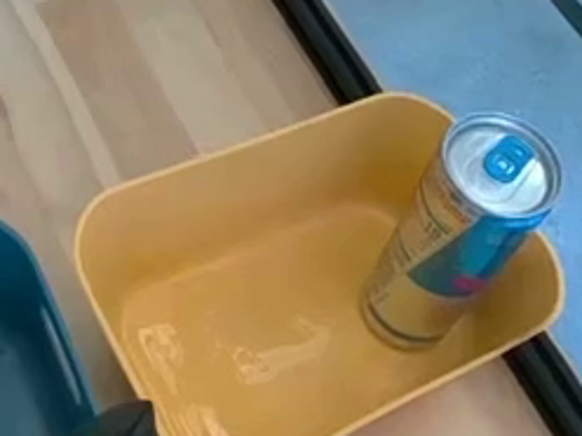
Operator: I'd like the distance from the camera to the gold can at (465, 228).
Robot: 31.5 centimeters
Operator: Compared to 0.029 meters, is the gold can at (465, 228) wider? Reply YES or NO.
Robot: YES
